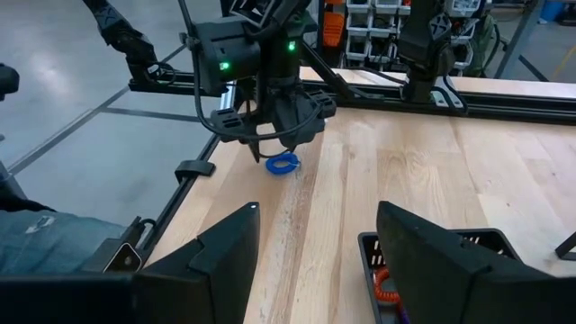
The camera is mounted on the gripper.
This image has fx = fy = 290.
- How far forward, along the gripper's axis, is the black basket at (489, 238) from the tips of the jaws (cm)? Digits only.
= 16.7
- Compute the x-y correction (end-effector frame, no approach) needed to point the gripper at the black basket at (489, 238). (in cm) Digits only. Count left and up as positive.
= [-20.4, -12.8]
